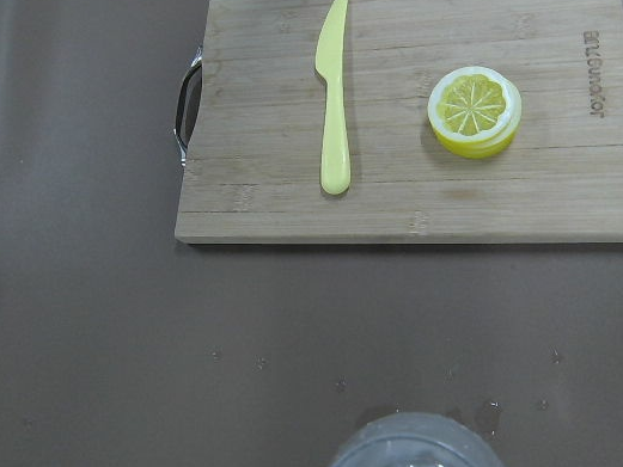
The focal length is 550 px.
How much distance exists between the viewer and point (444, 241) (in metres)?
0.38

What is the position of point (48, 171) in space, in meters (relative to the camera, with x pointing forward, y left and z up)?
(0.501, 0.231, 0.055)

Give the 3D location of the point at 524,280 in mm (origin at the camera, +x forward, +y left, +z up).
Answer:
(368, -144, -32)

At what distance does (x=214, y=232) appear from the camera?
1.382 ft

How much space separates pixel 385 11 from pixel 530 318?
10.37 inches

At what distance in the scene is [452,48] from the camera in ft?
1.37

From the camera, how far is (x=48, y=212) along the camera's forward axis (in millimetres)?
488

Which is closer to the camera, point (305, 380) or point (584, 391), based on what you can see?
point (584, 391)

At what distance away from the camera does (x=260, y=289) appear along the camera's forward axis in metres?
0.41

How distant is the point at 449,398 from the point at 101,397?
257mm

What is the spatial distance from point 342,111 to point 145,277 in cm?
20.2

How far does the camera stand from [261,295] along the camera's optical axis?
0.41 metres

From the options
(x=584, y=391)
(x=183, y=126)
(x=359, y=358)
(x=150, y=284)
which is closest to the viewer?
(x=584, y=391)

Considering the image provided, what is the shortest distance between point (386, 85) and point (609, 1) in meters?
0.17

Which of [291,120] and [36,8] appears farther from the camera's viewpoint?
[36,8]

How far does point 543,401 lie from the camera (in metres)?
0.34

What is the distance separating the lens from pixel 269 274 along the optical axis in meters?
0.42

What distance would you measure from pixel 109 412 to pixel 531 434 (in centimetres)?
29.8

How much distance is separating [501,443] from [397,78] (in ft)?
0.89

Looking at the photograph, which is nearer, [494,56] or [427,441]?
[427,441]

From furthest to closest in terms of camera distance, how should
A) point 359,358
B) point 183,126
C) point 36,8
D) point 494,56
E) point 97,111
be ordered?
point 36,8 → point 97,111 → point 183,126 → point 494,56 → point 359,358

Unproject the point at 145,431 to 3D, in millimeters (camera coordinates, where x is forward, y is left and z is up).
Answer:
(403, 120, -144)

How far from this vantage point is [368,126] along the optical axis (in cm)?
41.5
